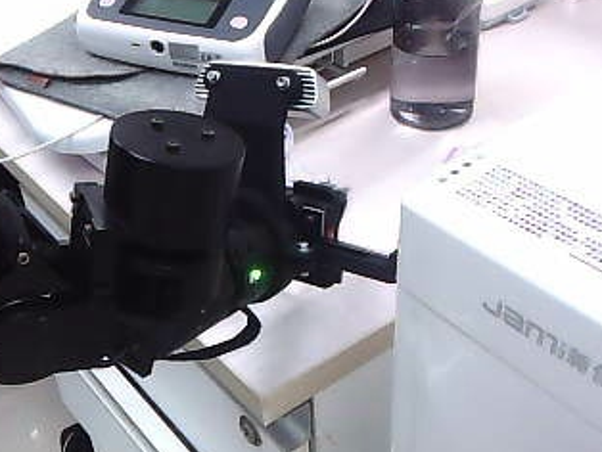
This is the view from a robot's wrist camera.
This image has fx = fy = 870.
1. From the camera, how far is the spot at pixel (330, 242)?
~0.476 meters
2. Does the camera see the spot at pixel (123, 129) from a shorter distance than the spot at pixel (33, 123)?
Yes
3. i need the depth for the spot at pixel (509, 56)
~0.855 meters
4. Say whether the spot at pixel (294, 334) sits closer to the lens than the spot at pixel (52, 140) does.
Yes
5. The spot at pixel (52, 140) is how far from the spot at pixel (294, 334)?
~0.253 meters
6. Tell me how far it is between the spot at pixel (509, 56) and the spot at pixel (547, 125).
~0.533 meters
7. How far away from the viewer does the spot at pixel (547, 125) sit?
~0.346 meters
